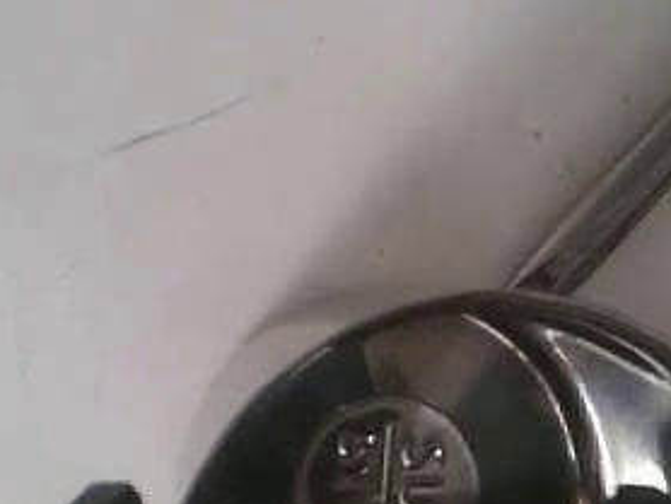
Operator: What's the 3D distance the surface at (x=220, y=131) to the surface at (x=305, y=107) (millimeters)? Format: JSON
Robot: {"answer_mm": 16}
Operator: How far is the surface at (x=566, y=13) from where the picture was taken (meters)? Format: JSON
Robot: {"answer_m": 0.226}
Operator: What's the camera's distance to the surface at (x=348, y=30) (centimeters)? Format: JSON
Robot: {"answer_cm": 22.1}
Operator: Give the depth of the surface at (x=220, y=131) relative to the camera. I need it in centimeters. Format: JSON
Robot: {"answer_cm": 21.8}
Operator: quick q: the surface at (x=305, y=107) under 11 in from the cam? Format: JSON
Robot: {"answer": true}
